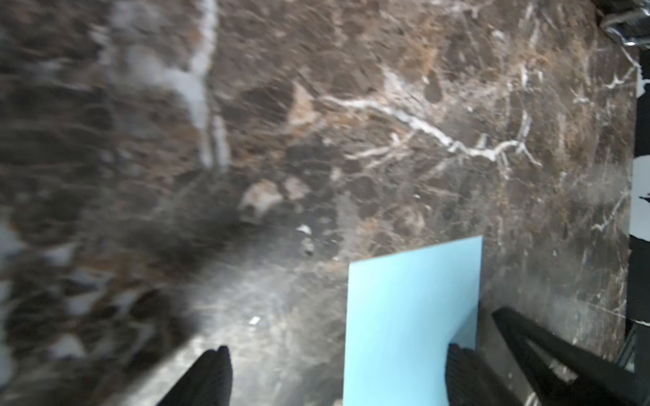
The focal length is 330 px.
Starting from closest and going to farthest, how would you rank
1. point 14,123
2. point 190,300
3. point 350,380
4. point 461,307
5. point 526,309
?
point 14,123
point 190,300
point 350,380
point 461,307
point 526,309

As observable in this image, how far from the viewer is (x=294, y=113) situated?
0.398 ft

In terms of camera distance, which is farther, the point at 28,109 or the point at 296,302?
the point at 296,302

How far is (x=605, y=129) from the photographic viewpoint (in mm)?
374

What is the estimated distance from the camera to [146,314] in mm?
101

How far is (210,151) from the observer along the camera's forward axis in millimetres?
106

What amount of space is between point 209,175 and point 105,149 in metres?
0.028

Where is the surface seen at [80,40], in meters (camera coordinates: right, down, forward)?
(-0.062, -0.039, 0.083)

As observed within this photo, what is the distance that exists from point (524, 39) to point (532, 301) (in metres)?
0.203

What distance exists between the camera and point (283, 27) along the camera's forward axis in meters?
0.115

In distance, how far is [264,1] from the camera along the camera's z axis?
10.9cm

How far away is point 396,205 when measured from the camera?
0.530 ft

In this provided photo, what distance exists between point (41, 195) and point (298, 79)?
8.1cm

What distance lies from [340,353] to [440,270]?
0.252 ft

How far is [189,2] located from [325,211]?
0.270 feet

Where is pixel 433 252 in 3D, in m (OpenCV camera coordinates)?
(0.061, 0.025, 0.184)

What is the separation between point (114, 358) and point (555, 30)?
350mm

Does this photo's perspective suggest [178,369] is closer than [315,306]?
Yes

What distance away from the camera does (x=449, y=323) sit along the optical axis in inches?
7.99

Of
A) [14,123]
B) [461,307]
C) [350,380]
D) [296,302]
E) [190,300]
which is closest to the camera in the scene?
[14,123]

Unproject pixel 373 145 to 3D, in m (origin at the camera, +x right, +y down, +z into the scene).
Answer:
(0.023, -0.025, 0.148)

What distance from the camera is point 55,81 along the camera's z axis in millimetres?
82

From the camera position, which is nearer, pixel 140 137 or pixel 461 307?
pixel 140 137
